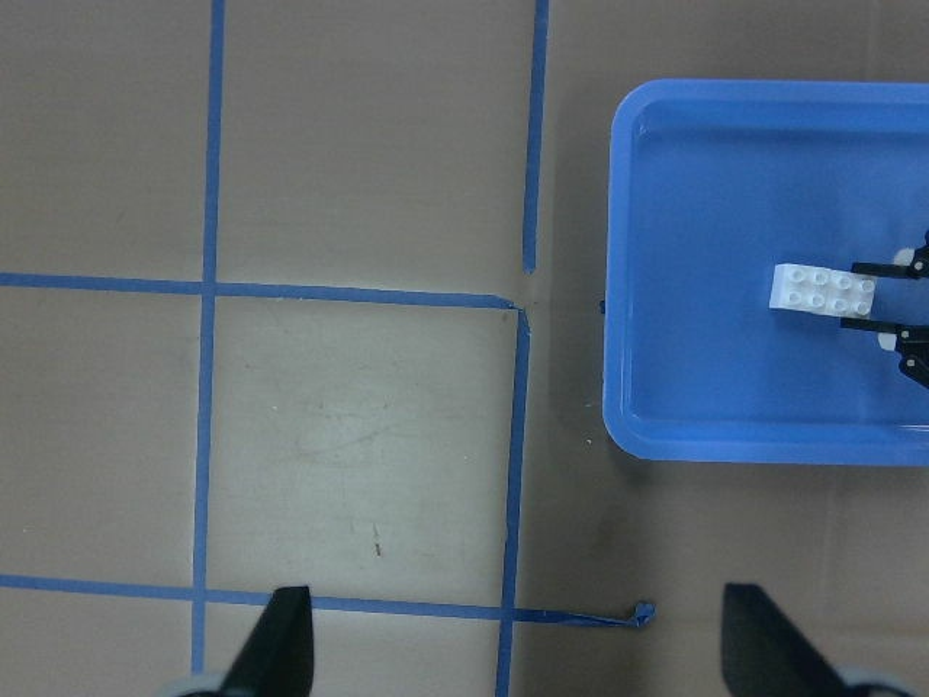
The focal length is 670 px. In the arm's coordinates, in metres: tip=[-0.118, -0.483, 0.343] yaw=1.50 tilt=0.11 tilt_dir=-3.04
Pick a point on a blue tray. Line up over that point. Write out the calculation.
Blue tray: pixel (741, 177)
Spot straight below the gripper: (497, 422)
Offset right in the picture ~ 0.182 m
Offset up in the picture ~ 0.179 m
Picture right, in the arm's axes = (cos(yaw), sin(yaw)) = (cos(1.50), sin(1.50)) = (0.071, 0.997)
Picture up, in the arm's axes = (-sin(yaw), cos(yaw)) = (-0.997, 0.071)
Move = offset right * picture right + offset up * picture up = 0.182 * (0.071, 0.997) + 0.179 * (-0.997, 0.071) = (-0.166, 0.194) m
Goal = tip + move = (-0.118, -0.483) + (-0.166, 0.194) = (-0.284, -0.289) m
Length of the move = sqrt((-0.166)**2 + 0.194**2) = 0.255 m
Lined up before the move (within 0.02 m)? 0.255 >= 0.02, so no
